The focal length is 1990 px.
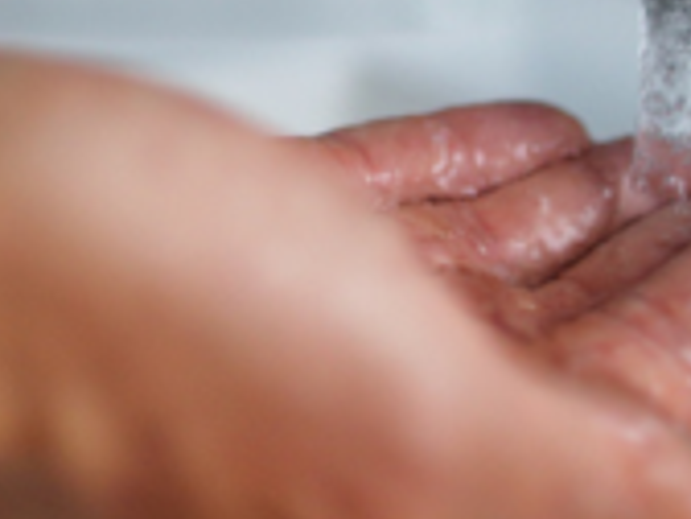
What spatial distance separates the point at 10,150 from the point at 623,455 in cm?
10

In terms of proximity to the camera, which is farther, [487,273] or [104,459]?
[487,273]

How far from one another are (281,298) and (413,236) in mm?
158

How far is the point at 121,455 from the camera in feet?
0.89

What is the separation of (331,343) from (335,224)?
0.02 m

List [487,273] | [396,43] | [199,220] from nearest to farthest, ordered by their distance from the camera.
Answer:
[199,220]
[487,273]
[396,43]

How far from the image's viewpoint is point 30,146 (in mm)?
259

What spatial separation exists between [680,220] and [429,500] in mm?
173

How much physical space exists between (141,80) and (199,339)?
4 cm

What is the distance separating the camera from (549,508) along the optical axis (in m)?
0.28

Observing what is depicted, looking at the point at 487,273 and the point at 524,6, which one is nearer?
the point at 487,273

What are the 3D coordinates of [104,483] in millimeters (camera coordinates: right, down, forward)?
(-33, 31, 276)

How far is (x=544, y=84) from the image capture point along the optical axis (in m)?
0.71

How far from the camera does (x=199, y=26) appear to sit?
31.4 inches

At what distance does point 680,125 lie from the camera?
0.43m

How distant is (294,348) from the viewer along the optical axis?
269 millimetres

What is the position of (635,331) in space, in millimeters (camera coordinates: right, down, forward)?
(53, 13, 365)

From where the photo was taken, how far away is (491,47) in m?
0.76

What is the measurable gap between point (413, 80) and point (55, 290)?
460 mm

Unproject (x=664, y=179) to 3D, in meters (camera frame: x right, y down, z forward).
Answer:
(0.07, -0.02, 0.44)

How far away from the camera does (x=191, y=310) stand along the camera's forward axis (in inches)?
10.5

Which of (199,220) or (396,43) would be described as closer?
(199,220)

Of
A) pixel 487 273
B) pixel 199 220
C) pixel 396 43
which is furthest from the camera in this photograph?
pixel 396 43
